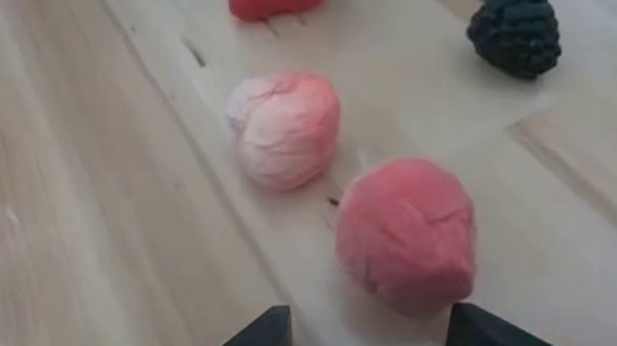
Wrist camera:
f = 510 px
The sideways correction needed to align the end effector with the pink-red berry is 0.5 centimeters right.
